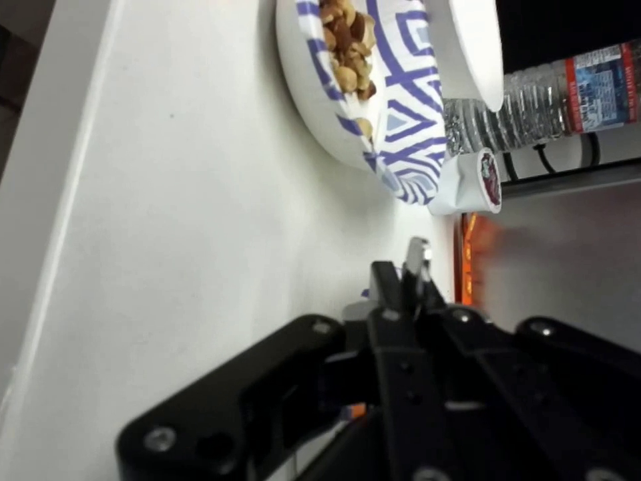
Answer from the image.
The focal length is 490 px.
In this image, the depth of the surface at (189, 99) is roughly 167mm.
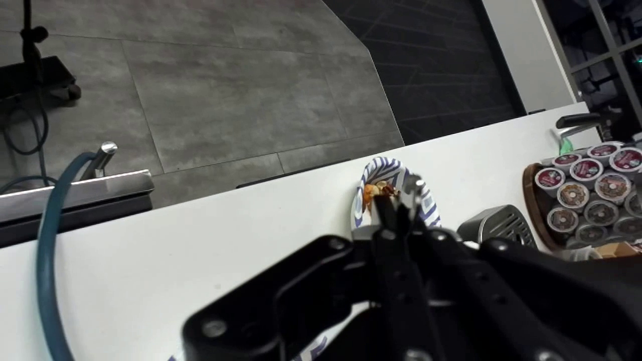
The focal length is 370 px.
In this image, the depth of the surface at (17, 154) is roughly 917mm.
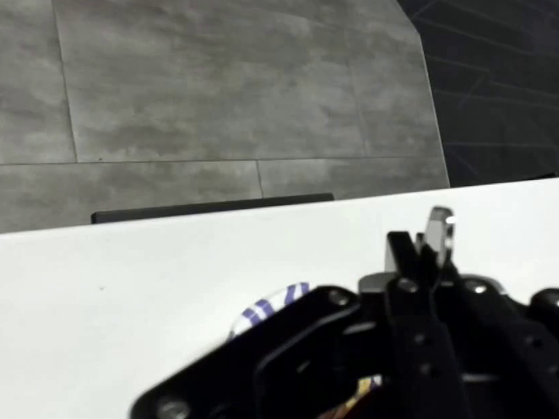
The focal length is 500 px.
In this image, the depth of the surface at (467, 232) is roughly 391mm.
